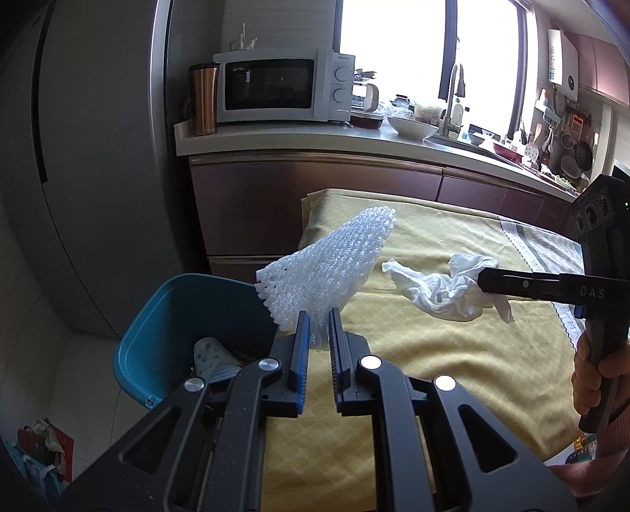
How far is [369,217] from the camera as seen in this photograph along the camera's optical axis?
0.544 feet

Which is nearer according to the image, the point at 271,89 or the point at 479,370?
the point at 479,370

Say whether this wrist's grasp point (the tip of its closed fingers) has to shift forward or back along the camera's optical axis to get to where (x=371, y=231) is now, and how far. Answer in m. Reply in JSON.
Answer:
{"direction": "forward", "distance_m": 0.028}

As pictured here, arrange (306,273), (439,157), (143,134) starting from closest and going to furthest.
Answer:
(306,273), (143,134), (439,157)

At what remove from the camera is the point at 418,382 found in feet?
0.237

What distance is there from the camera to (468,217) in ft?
1.359

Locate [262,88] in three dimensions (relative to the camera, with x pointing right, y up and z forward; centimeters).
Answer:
(-16.7, 50.6, 60.2)

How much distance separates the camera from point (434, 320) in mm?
218

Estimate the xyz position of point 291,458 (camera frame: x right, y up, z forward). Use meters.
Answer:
(-0.017, -0.131, 0.114)

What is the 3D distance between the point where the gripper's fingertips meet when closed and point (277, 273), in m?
0.039

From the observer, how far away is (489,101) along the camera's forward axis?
3.457ft

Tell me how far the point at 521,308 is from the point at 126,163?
31.18 inches

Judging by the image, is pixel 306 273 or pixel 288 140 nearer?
pixel 306 273

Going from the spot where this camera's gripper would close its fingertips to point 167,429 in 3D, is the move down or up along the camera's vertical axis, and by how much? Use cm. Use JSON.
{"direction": "down", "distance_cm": 1.6}

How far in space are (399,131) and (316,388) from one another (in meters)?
0.781

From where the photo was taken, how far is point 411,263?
0.929 ft

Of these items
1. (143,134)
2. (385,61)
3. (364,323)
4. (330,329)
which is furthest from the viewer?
(385,61)

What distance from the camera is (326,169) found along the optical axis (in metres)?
0.593

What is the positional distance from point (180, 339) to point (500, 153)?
1574 millimetres

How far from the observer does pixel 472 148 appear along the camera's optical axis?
3.290 feet

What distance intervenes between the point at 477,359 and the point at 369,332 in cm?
11.1

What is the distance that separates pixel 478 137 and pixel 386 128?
2.506ft

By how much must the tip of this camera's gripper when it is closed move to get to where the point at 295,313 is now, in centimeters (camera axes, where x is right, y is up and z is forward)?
(-1.2, 0.2, 0.3)

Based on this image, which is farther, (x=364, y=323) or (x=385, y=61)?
(x=385, y=61)

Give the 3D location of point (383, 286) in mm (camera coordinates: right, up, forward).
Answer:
(71, -34, 251)

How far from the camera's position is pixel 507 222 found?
1.347 feet

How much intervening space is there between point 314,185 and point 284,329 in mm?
536
